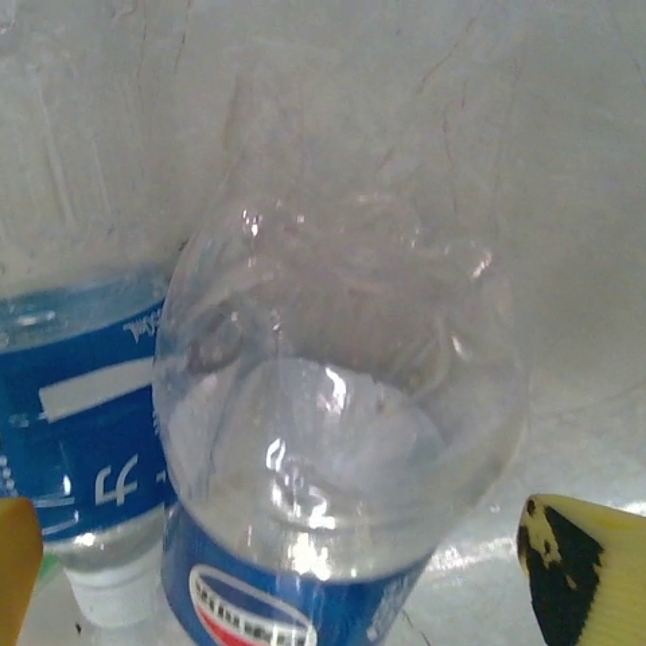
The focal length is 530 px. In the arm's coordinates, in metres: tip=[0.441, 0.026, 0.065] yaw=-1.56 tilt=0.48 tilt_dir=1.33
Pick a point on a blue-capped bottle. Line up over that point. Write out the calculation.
Blue-capped bottle: pixel (339, 393)
Where the gripper would land: (302, 489)
Error right in the picture ≈ 0.000 m
Error up in the picture ≈ 0.012 m
Picture right, in the arm's axes = (cos(yaw), sin(yaw)) = (cos(-1.56), sin(-1.56)) = (0.011, -1.000)
Picture up, in the arm's axes = (-sin(yaw), cos(yaw)) = (1.000, 0.011)
Move = error right · picture right + error up · picture up = 0.000 · (0.011, -1.000) + 0.012 · (1.000, 0.011) = (0.012, 0.000) m
New position = tip + move = (0.441, 0.026) + (0.012, 0.000) = (0.453, 0.026) m
Length of the move = √(0.012² + 0.000²) = 0.012 m
Already lined up (within 0.02 m)? 0.012 < 0.02, so yes
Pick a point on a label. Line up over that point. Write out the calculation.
Label: pixel (50, 424)
Where the gripper would land: (302, 489)
Error right in the picture ≈ -0.048 m
Error up in the picture ≈ 0.012 m
Picture right, in the arm's axes = (cos(yaw), sin(yaw)) = (cos(-1.56), sin(-1.56)) = (0.011, -1.000)
Picture up, in the arm's axes = (-sin(yaw), cos(yaw)) = (1.000, 0.011)
Move = error right · picture right + error up · picture up = -0.048 · (0.011, -1.000) + 0.012 · (1.000, 0.011) = (0.011, 0.048) m
New position = tip + move = (0.441, 0.026) + (0.011, 0.048) = (0.452, 0.074) m
Length of the move = √(0.011² + 0.048²) = 0.049 m
Already lined up (within 0.02 m)? 0.049 ≥ 0.02, so no
